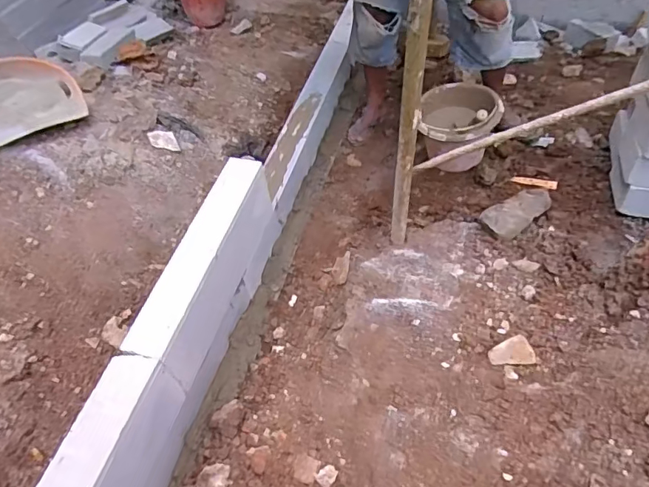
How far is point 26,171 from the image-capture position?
159.2cm

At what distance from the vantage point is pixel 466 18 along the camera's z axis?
148.8 cm

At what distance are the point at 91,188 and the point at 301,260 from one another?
0.738 metres

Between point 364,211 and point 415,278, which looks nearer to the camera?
point 415,278

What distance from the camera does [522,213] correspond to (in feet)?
4.661

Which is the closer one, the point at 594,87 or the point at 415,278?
the point at 415,278

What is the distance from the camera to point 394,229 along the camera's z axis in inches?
54.59

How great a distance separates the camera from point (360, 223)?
1647mm

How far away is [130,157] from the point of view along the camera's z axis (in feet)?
5.615

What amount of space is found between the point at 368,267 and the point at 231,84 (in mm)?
1202

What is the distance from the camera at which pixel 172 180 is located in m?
1.727

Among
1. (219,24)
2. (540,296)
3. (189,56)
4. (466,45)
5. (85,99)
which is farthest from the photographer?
(219,24)

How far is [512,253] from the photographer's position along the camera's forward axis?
1.348 metres

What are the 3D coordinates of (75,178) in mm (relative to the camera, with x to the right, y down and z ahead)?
(-830, -215, 1601)

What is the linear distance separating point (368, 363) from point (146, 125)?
48.39 inches

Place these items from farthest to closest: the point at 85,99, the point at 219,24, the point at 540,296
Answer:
the point at 219,24 → the point at 85,99 → the point at 540,296

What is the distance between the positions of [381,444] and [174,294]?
1.958 feet

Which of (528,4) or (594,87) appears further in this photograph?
(528,4)

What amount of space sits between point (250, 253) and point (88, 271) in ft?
1.701

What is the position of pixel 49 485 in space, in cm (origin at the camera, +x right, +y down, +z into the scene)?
(-49.1, 43.1, 85.7)

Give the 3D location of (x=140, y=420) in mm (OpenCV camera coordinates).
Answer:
(-367, 352, 960)

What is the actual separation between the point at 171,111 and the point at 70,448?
1.385m

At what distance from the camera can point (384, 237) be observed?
4.926 feet
